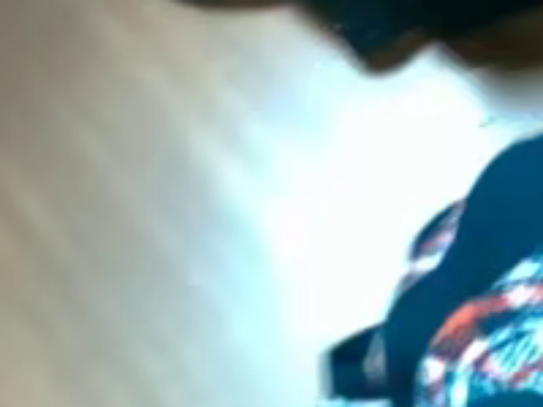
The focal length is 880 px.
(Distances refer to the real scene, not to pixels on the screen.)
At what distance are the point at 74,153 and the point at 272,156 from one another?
115 millimetres

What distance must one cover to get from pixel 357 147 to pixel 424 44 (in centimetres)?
5.8

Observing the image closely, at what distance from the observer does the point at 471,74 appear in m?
0.390

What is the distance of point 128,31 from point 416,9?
0.569 ft

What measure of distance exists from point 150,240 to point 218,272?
0.140ft

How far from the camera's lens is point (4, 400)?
16.15 inches

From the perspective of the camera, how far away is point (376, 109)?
0.401 metres

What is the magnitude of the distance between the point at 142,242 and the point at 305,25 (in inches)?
5.24

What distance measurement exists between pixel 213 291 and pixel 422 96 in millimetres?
127

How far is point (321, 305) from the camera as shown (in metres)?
0.368

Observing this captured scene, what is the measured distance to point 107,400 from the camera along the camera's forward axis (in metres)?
0.388

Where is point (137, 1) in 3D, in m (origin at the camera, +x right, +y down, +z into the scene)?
(-0.074, -0.111, 0.492)

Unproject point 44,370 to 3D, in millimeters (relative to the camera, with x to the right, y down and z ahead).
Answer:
(-106, 78, 408)

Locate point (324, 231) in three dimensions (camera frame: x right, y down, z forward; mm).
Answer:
(23, 13, 383)

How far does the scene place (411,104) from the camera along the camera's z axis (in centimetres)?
39.5

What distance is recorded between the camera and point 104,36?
49.1 centimetres

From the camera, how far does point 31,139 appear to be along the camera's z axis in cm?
47.8

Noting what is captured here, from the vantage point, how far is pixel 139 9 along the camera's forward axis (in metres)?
0.490
